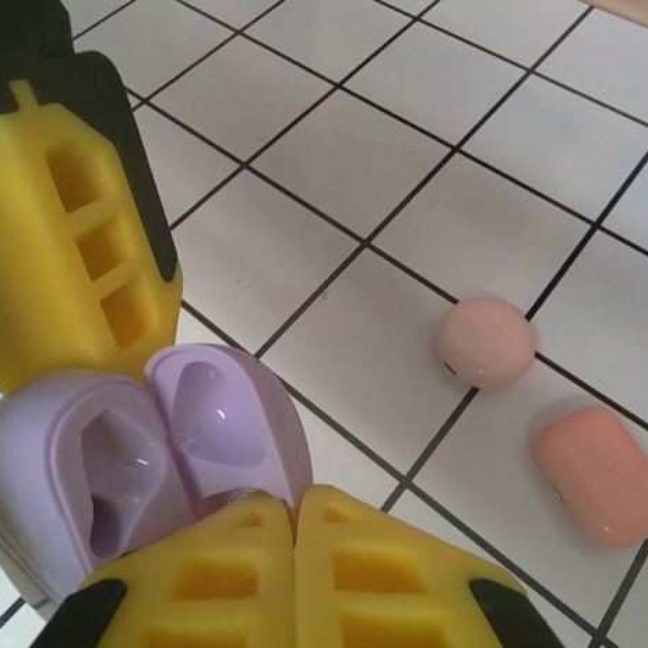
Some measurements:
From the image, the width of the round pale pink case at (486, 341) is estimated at 4.8 centimetres.
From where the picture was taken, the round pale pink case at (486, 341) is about 27.8 centimetres away.
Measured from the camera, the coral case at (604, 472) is 24.3 centimetres away.
